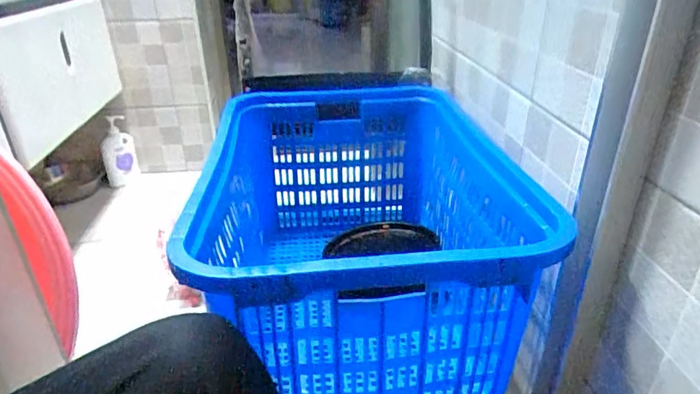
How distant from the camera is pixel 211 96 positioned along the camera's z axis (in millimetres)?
1777

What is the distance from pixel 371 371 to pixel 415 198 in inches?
23.87

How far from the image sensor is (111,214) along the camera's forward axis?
1.60m

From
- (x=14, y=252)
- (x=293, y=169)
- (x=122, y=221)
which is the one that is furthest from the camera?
(x=122, y=221)

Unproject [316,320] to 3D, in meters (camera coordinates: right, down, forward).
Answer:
(-0.038, 0.140, 0.539)

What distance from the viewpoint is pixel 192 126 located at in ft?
5.63

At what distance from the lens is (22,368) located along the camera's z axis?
532mm

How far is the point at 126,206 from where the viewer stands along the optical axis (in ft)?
5.32

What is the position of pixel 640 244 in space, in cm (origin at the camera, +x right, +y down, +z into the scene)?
(32.8, 5.4, 53.7)

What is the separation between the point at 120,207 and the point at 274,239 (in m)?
0.69

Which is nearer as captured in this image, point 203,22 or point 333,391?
point 333,391

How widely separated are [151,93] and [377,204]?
0.93 m

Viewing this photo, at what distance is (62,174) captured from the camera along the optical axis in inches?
63.28

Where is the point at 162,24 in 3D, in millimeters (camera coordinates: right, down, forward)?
(-565, -519, 1427)

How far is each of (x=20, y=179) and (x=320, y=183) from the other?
602 mm

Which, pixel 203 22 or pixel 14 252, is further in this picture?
pixel 203 22

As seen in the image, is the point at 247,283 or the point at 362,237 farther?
the point at 362,237

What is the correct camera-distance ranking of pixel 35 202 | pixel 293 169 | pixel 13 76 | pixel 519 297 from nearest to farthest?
pixel 519 297 < pixel 35 202 < pixel 293 169 < pixel 13 76

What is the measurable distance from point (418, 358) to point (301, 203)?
638 mm

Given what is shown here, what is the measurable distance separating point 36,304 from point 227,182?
729 mm

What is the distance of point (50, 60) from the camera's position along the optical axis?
1.30 m

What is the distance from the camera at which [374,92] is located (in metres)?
1.00

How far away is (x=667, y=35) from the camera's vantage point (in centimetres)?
43.1
